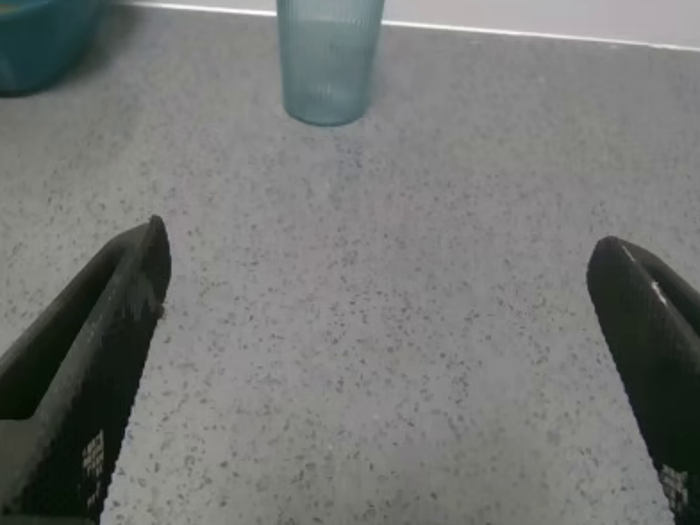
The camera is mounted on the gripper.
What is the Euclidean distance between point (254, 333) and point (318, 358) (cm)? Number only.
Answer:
4
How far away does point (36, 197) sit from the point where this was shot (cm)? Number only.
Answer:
39
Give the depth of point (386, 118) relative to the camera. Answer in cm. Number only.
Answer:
50
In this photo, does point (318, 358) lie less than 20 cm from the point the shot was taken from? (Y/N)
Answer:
N.
